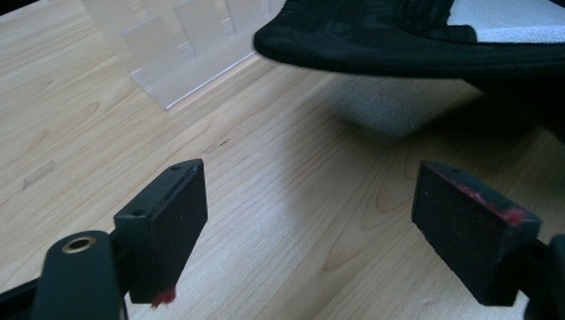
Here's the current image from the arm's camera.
Query: What's the depth to the point at [469, 263]?
[A] 130mm [B] 85mm [C] 55mm
Result: [B] 85mm
Query: Compared with the point at [501, 246], is the point at [439, 210] farther from the camera?
[A] No [B] Yes
Result: [B] Yes
Query: How far does the camera sit from the point at [80, 270]?
[A] 326mm [B] 108mm [C] 62mm [D] 187mm
Result: [C] 62mm
Query: What's the length of the vector from the point at [471, 282] to the point at [123, 234]?
[A] 99mm [B] 26mm [C] 51mm
Result: [A] 99mm
Query: Where along the depth axis is the point at [481, 262], counting from the camera?
[A] 145mm [B] 476mm [C] 80mm [D] 263mm
Result: [C] 80mm
Query: Find the depth of the point at [123, 234].
[A] 75mm [B] 23mm [C] 41mm
Result: [A] 75mm
Query: Where along the depth axis is the point at [471, 282], counting from the camera?
[A] 140mm [B] 52mm [C] 231mm [D] 85mm
Result: [D] 85mm
Query: Estimate the real-world distance between the point at [80, 270] and the point at [439, 210].
[A] 231mm [B] 103mm [C] 154mm
Result: [B] 103mm
